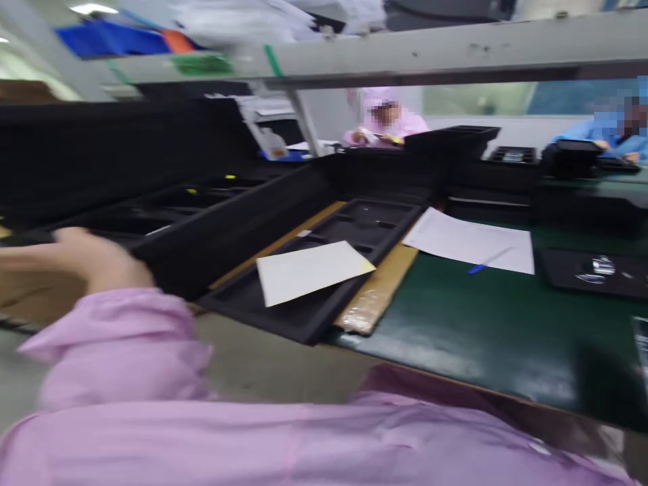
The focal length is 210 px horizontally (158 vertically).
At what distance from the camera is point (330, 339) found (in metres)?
0.366

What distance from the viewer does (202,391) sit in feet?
1.106

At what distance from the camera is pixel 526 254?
0.361m

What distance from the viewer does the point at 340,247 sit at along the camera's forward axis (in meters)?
0.500

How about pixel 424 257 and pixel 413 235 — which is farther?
pixel 413 235

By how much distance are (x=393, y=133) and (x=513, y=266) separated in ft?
4.410

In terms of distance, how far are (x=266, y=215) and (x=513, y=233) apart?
23.72 inches

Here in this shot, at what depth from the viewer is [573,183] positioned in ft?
1.877

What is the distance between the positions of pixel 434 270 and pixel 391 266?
0.094 m

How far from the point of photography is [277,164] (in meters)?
0.707

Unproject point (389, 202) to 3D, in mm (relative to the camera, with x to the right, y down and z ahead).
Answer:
(186, -163, 630)

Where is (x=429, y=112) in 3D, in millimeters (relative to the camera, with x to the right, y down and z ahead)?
(884, -1552, 1728)

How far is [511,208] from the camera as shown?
1.583ft

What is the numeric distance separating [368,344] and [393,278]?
14.9cm

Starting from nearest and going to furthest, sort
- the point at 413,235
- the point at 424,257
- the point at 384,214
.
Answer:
the point at 424,257 → the point at 413,235 → the point at 384,214

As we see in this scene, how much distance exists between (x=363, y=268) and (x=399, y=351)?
0.183 meters

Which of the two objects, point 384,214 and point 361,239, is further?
point 384,214

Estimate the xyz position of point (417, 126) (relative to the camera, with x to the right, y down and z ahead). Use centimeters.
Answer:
(56.6, -99.4, 127.3)

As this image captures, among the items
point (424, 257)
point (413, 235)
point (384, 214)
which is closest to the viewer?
point (424, 257)

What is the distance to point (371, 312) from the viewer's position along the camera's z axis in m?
0.359

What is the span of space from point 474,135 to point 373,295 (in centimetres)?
90.3

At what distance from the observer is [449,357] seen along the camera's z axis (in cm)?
26.4
